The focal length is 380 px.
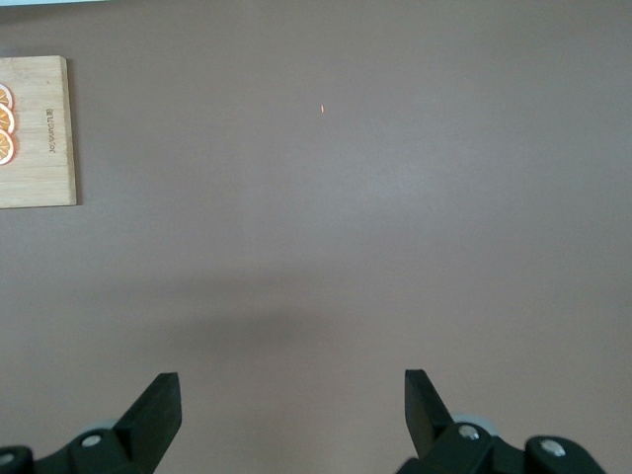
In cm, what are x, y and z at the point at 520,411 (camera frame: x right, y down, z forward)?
(34.0, 29.1, 63.6)

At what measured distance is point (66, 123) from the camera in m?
0.615

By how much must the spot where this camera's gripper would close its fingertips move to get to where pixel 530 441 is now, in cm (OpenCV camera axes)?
(6.8, -0.5, -6.1)

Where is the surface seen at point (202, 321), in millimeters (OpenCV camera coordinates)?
(-194, 140, 642)

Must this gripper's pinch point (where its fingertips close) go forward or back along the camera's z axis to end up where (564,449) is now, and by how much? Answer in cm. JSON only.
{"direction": "back", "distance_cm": 7.0}

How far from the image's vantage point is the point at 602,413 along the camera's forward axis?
632 millimetres

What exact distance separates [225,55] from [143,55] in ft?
0.441

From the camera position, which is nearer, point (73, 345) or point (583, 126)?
point (583, 126)

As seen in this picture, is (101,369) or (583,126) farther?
(101,369)

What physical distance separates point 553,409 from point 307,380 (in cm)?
41.5

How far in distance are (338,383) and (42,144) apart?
0.624 metres

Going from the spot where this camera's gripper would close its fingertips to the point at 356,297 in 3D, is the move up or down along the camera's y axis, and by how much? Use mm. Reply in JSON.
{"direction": "down", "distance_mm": 38}

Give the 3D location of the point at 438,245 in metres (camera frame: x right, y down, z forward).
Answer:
(0.196, 0.011, 0.622)

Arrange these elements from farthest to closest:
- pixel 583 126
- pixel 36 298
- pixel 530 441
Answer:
pixel 36 298
pixel 583 126
pixel 530 441

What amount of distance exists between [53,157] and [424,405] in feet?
2.305

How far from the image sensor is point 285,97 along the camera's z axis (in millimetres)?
612

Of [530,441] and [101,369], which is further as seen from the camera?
[101,369]

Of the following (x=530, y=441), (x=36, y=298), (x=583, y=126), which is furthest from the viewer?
(x=36, y=298)

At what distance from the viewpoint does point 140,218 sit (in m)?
0.633

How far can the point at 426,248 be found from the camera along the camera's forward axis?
62.3cm

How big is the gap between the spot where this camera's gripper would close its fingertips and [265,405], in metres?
0.541

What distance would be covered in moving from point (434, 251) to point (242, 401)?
1.350 feet

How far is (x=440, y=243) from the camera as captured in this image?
621mm

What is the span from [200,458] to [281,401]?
0.178 m

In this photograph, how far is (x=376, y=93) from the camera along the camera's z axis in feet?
1.992

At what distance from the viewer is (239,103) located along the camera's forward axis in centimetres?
61.5

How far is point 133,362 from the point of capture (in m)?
0.651
